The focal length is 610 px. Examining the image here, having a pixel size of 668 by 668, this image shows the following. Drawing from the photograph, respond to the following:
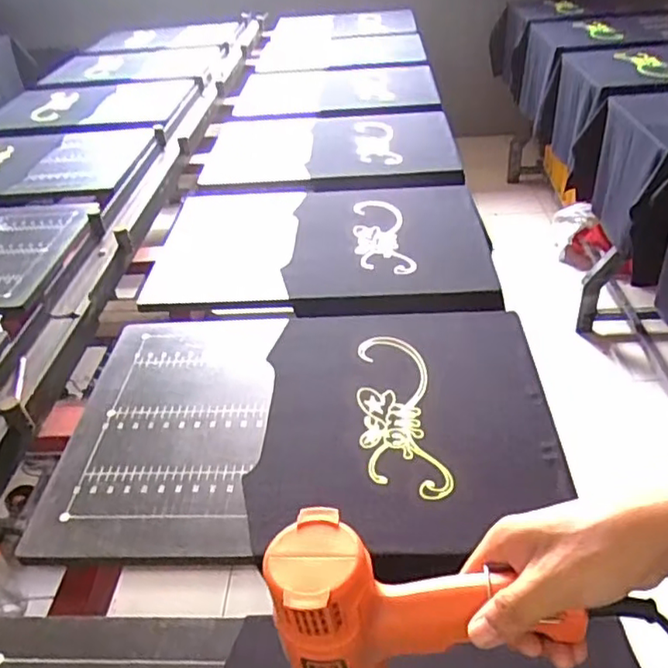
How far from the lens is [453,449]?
72.9 centimetres

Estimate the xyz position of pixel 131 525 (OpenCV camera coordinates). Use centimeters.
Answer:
(-22.5, 21.2, 68.0)

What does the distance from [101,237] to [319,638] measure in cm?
106.2

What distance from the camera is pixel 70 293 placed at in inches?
41.85

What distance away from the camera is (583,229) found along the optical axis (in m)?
2.669

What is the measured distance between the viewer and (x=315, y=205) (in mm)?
1279

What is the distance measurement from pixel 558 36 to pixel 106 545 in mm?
2388

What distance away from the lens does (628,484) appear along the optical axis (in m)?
2.100

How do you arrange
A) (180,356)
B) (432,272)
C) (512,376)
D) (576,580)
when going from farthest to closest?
(432,272)
(180,356)
(512,376)
(576,580)

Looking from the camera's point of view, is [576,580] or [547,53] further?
[547,53]

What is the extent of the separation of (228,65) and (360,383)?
1.680 m

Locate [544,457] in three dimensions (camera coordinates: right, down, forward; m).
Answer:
(0.243, 0.143, 0.708)

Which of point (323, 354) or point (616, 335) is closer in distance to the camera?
point (323, 354)

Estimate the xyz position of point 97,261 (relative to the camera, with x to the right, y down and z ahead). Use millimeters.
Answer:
(-466, -143, 1208)

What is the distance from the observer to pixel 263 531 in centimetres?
64.7

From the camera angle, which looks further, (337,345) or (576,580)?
(337,345)

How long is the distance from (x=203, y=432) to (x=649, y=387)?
180.6cm

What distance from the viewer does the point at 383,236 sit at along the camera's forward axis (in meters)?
1.185

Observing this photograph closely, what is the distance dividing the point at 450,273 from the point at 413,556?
0.590 metres

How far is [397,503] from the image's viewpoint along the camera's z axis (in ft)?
2.199

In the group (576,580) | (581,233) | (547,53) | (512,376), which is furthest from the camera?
(581,233)

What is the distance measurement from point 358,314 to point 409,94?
118.2cm

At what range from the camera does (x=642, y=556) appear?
13.12 inches
